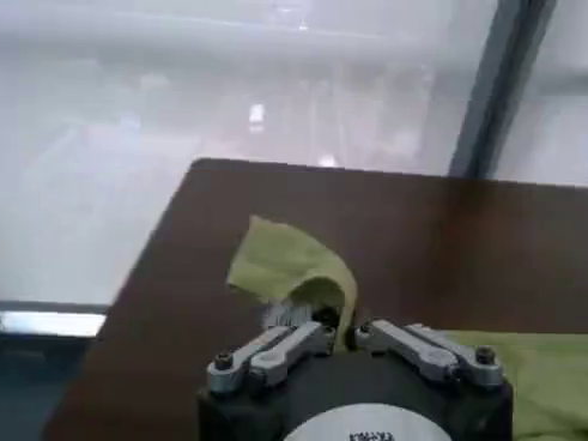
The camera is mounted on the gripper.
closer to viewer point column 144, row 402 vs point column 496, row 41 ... point column 144, row 402
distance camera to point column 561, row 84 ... 73.0 cm
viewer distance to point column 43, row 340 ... 118.6 cm
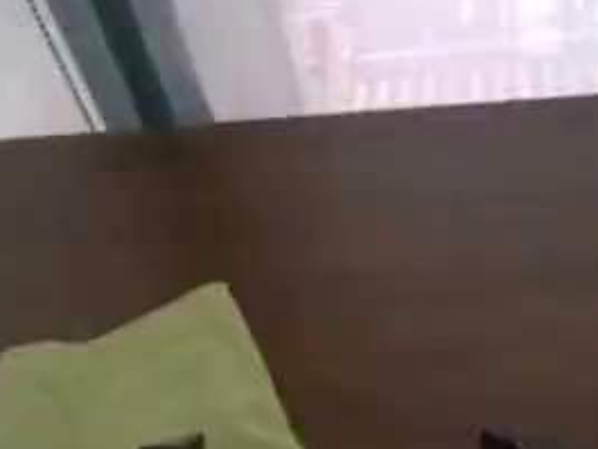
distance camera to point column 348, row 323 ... 28.6 cm
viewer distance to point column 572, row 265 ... 28.2 cm
